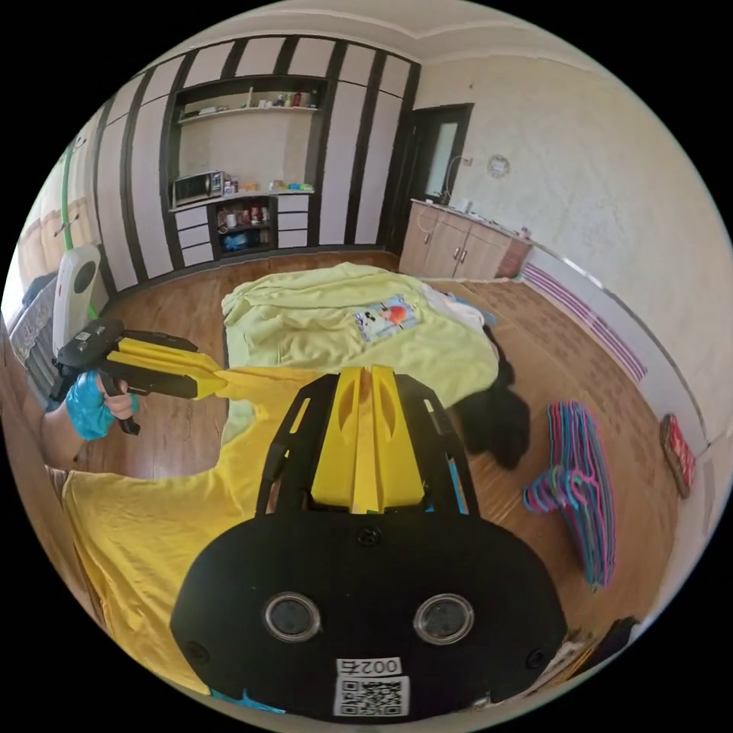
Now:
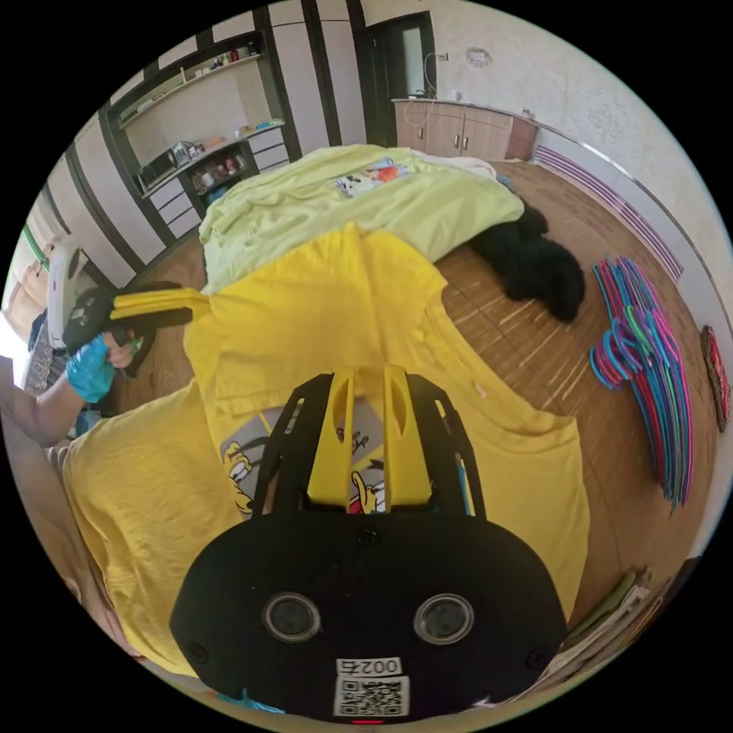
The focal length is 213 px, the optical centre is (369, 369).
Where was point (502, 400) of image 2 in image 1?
hidden
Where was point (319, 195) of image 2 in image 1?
[341, 329]
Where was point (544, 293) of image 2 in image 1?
[495, 446]
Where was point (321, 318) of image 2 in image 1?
hidden
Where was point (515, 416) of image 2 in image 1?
hidden
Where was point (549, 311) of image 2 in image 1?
[496, 461]
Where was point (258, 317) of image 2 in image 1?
hidden
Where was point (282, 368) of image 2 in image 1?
hidden
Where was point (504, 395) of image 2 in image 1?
hidden
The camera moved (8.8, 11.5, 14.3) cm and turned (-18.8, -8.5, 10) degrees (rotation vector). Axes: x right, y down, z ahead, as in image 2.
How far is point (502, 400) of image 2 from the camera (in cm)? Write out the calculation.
Same point in image 1: hidden, so can't triangulate
Depth by eye ~ 22.9 cm
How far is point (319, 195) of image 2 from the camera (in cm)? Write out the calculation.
Same point in image 1: (341, 329)
Lens distortion: too large to triangulate
Depth by eye ~ 40.2 cm
